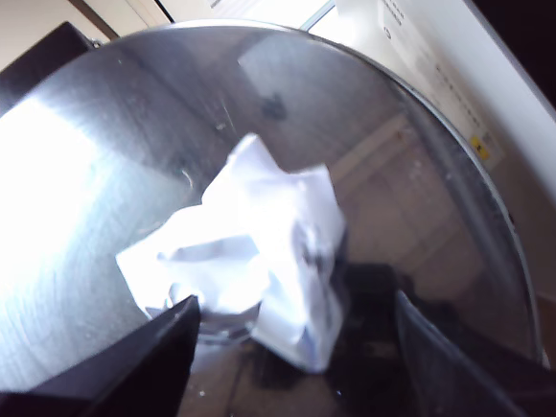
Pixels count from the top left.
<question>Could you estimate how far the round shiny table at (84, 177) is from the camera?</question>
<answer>0.213m</answer>
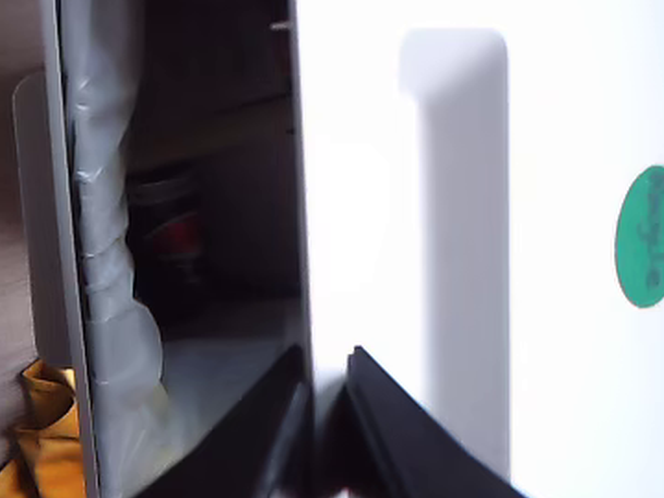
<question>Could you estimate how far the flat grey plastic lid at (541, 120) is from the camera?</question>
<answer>0.178m</answer>
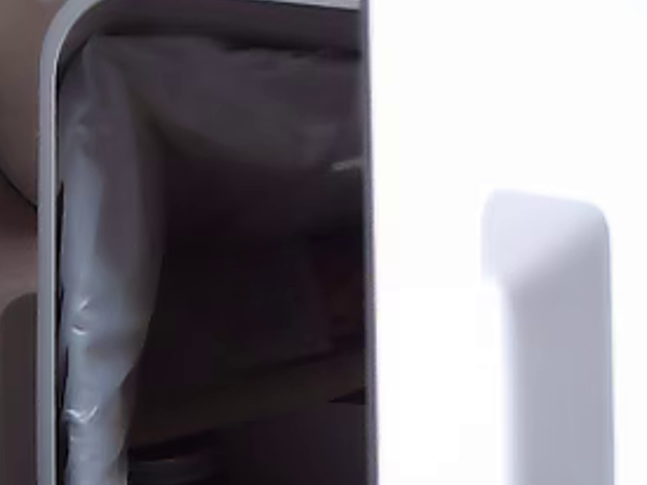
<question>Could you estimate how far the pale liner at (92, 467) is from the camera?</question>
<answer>0.262m</answer>
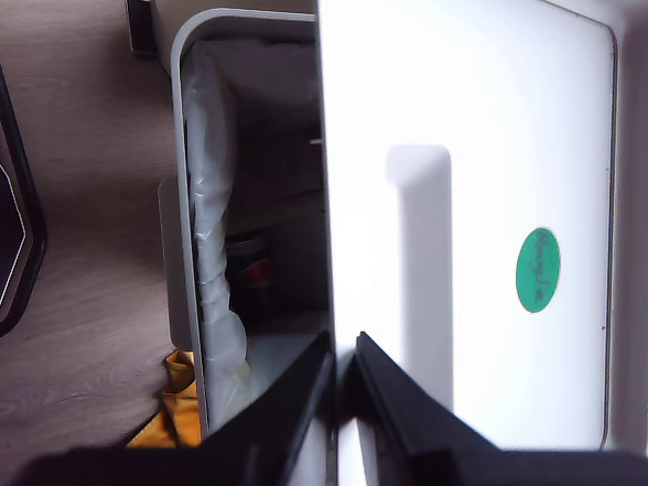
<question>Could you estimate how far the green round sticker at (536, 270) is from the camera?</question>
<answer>0.209m</answer>
